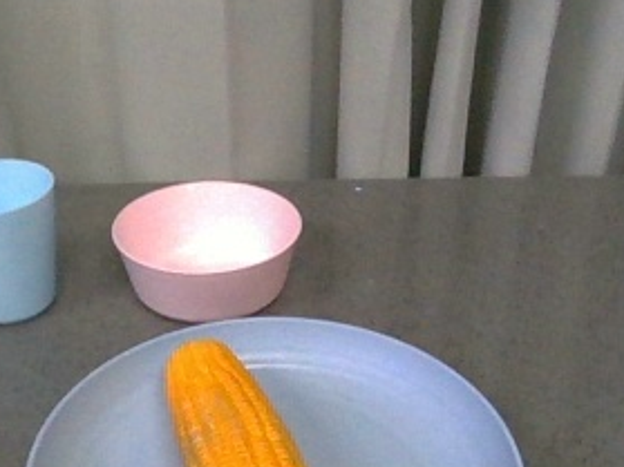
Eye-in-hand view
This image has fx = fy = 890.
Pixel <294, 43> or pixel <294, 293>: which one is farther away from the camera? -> pixel <294, 43>
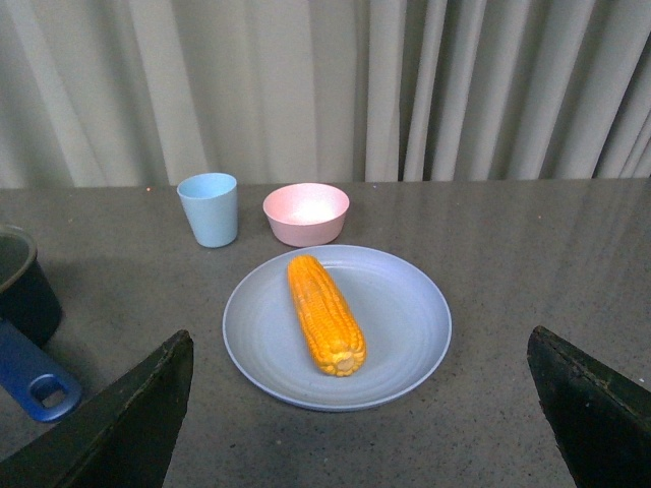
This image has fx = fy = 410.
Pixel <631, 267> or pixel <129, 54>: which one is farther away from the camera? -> pixel <129, 54>
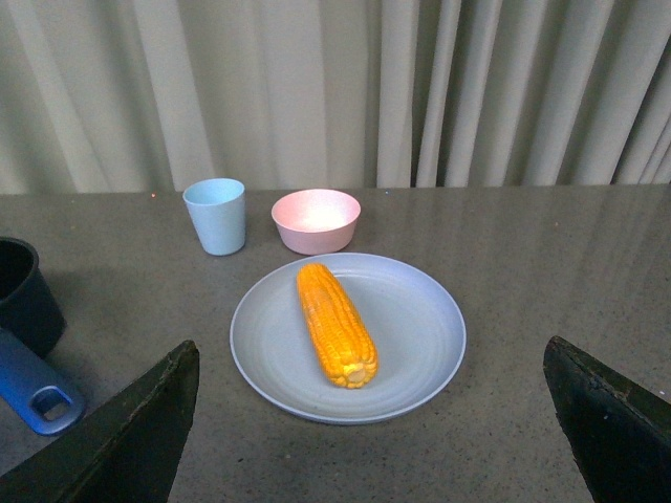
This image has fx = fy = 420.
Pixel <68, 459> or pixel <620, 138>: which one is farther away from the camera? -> pixel <620, 138>
